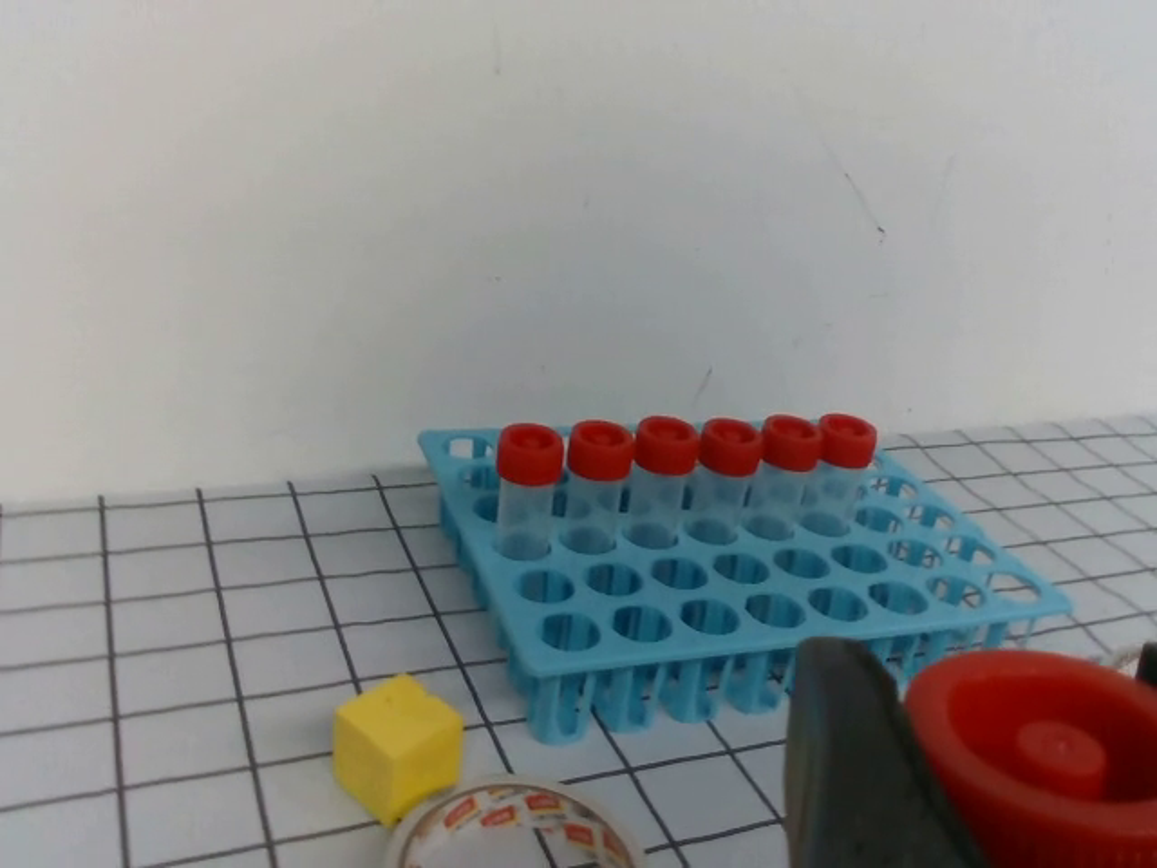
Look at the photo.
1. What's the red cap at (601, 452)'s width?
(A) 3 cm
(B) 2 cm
A
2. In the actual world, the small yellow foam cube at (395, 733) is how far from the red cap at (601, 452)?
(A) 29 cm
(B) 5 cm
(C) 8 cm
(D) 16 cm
D
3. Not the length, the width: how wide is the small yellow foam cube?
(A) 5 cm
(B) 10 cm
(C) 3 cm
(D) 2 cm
A
